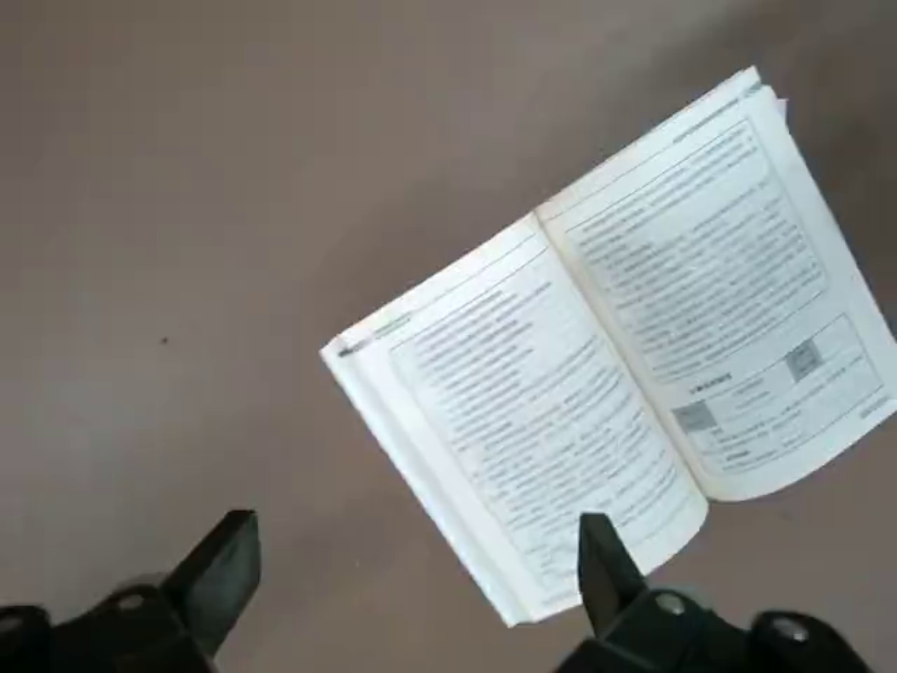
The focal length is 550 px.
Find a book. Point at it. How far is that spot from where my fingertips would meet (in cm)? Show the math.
Where the fingertips would meet: pixel (422, 520), depth ≈ 15.6 cm
Book: pixel (667, 344), depth ≈ 34.7 cm
Ahead = object depth − fingertip depth = 34.7 − 15.6 = 19.1 cm
Right of the fingertips ≈ 14.7 cm
Down from the fingertips ≈ -5.1 cm
Distance = √(ahead² + right² + down²) = √(19.1² + 14.7² + (-5.1)²) = 24.6 cm
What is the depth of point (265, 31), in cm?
32.5
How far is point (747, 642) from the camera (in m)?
0.093
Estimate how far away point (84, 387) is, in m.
0.338
